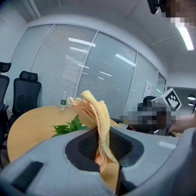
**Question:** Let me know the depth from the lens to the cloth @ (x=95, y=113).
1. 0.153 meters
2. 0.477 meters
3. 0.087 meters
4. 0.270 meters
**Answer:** 3

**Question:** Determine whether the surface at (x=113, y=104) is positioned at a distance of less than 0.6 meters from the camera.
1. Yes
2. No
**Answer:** 2

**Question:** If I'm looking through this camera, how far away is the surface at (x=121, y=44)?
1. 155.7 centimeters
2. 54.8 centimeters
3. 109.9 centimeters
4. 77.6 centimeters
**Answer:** 3

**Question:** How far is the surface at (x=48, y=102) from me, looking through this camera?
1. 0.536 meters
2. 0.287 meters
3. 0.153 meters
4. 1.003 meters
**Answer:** 4

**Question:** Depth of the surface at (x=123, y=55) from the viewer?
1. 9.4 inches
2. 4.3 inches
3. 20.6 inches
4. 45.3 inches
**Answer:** 4

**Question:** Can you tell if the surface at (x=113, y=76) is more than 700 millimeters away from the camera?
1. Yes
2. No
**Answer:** 1

